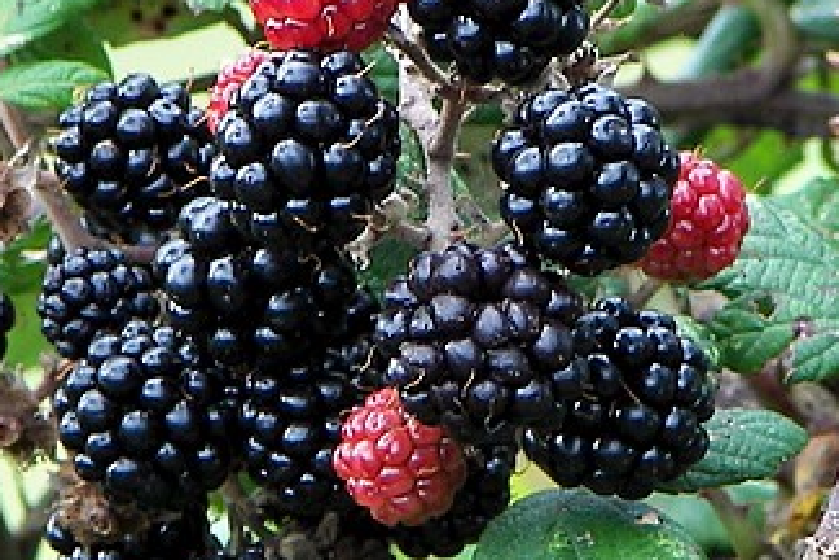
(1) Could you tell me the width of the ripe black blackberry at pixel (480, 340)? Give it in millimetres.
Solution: 18 millimetres
